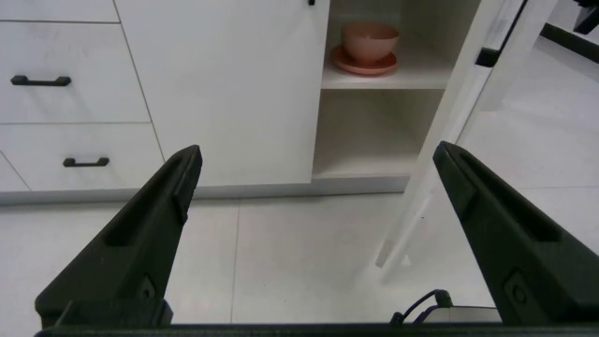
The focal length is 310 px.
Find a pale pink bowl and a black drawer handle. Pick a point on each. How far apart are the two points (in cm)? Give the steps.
Pale pink bowl: at (360, 42), depth ≈ 72.1 cm
Black drawer handle: at (20, 80), depth ≈ 61.1 cm
Difference in the image plane ≈ 70.8 cm
Depth difference = 72.1 − 61.1 = 11.0 cm
Distance = √(difference in the image plane² + depth difference²) = √(70.8² + 11.0²) = 71.6 cm
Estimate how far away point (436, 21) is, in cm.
87.2
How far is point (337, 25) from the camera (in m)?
0.961
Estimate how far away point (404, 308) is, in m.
0.736
